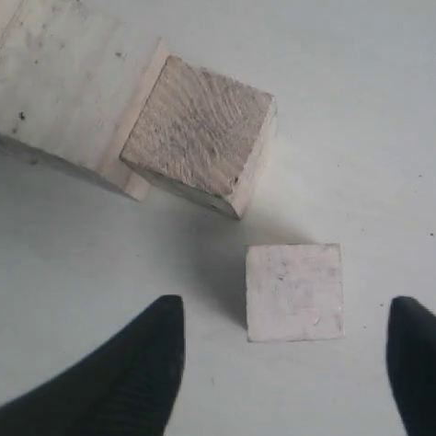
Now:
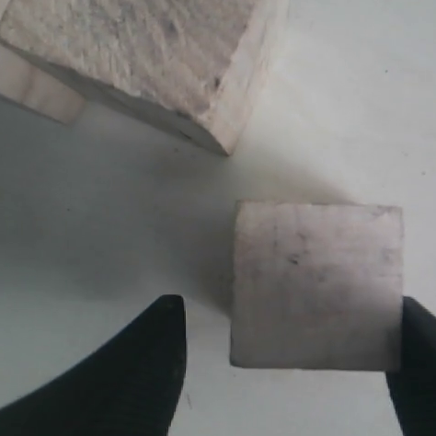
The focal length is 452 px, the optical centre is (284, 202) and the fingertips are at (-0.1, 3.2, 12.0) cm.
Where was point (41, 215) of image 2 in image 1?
[121, 260]
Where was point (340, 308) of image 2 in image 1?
[308, 303]
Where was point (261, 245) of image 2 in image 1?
[261, 270]
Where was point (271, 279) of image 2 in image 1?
[268, 289]
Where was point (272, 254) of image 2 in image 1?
[268, 275]
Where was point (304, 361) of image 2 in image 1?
[290, 335]
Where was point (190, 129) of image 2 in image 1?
[220, 204]
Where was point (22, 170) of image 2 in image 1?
[110, 232]
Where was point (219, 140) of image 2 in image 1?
[236, 210]
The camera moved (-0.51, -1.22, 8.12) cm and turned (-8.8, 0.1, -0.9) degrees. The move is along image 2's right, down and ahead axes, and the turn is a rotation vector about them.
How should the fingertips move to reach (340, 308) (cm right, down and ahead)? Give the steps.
In image 1: (308, 303)
Lens distortion: small
With the camera's turn undone = (308, 303) rotated by (8.8, -0.1, 0.9) degrees = (306, 232)
Parallax in y = 232 - 308 = -76 px
Pixels from centre = 232 - 202 = 30 px
Depth = (focal length * move down - pixels from centre * move ahead) / parallax = (452 * (-1.22) - 30 * 8.12) / (-76) = (-551.44 - 243.6) / (-76) = -795.04 / (-76) = 10.5 cm
Right of the camera = (x - centre x) * depth / focal length = (340 - 284) * 10.5 / 452 = 1.3 cm
Down from the camera = (y - centre y) * depth / focal length = (308 - 202) * 10.5 / 452 = 2.5 cm
From the fingertips = (right, down, depth) - fingertips = (1.3, 2.5, 10.5) - (-0.1, 3.2, 12.0) = (1.4, -0.7, -1.5) cm
Between the fingers? maybe
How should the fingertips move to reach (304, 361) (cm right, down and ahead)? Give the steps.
In image 1: (290, 335)
Lens distortion: small
With the camera's turn undone = (290, 335) rotated by (8.8, -0.1, 0.9) degrees = (288, 262)
Parallax in y = 262 - 361 = -99 px
Pixels from centre = 262 - 202 = 60 px
Depth = (focal length * move down - pixels from centre * move ahead) / parallax = (452 * (-1.22) - 60 * 8.12) / (-99) = (-551.44 - 487.2) / (-99) = -1038.64 / (-99) = 10.5 cm
Right of the camera = (x - centre x) * depth / focal length = (304 - 284) * 10.5 / 452 = 0.5 cm
Down from the camera = (y - centre y) * depth / focal length = (361 - 202) * 10.5 / 452 = 3.7 cm
From the fingertips = (right, down, depth) - fingertips = (0.5, 3.7, 10.5) - (-0.1, 3.2, 12.0) = (0.6, 0.5, -1.5) cm
Between the fingers? yes
